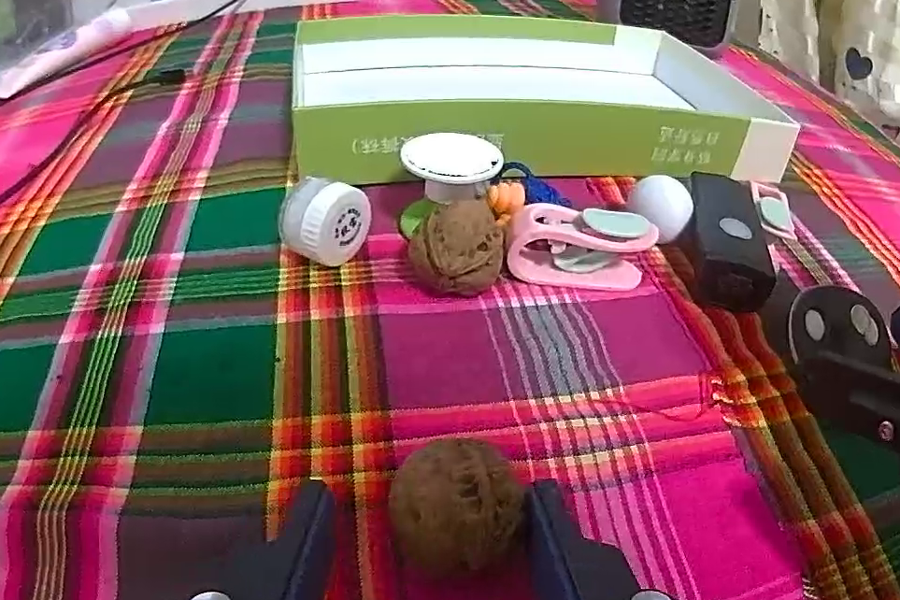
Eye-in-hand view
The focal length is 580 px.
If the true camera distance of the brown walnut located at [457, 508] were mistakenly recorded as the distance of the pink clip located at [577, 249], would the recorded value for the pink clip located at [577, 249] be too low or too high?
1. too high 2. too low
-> 2.
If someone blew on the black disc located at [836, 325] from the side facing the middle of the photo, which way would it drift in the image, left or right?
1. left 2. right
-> 2.
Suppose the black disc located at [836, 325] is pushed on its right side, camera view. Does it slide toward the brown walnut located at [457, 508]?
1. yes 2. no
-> 1.
